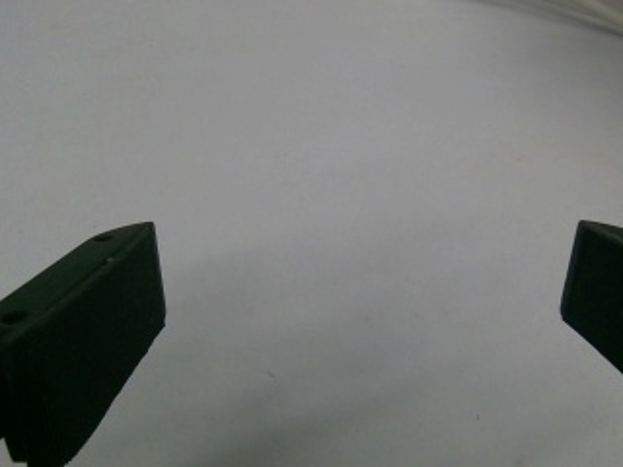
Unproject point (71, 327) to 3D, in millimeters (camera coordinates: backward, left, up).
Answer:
(-63, 35, -14)

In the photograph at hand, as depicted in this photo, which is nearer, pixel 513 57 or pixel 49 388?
pixel 49 388

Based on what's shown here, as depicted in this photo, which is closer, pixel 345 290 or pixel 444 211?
pixel 345 290

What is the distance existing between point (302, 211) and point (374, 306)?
4.7 cm

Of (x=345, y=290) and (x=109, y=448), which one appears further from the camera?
(x=345, y=290)

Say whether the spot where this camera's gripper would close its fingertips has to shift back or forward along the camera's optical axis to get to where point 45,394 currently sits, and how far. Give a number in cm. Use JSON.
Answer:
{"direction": "back", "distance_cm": 5.3}

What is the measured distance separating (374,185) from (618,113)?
0.488 feet

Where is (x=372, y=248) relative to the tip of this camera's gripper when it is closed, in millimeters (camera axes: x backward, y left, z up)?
(-48, -7, 1)

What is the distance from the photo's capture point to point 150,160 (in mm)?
173

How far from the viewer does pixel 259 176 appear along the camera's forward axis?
174 millimetres

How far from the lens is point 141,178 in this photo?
0.168 meters

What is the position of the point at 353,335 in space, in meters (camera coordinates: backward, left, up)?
(-0.141, -0.014, -0.034)

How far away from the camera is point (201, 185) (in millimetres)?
168

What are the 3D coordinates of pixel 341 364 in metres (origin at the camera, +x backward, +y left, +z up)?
(-0.135, -0.010, -0.042)

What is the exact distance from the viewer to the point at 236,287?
0.147 metres

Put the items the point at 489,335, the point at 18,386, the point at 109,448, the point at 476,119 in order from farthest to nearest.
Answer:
the point at 476,119, the point at 489,335, the point at 109,448, the point at 18,386

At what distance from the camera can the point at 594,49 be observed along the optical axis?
24.7 cm

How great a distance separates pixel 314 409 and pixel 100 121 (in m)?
0.146

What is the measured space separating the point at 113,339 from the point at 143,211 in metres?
0.095

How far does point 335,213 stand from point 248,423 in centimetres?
8.2

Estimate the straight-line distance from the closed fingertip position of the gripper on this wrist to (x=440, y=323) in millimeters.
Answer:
51

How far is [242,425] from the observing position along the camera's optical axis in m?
0.123

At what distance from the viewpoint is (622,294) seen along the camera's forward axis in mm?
77

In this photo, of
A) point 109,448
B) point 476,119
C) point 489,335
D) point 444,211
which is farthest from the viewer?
point 476,119

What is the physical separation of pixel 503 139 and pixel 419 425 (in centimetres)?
13.8

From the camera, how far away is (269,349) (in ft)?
0.447

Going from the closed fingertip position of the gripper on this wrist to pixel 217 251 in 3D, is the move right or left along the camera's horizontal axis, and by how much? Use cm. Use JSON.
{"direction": "left", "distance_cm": 5.0}
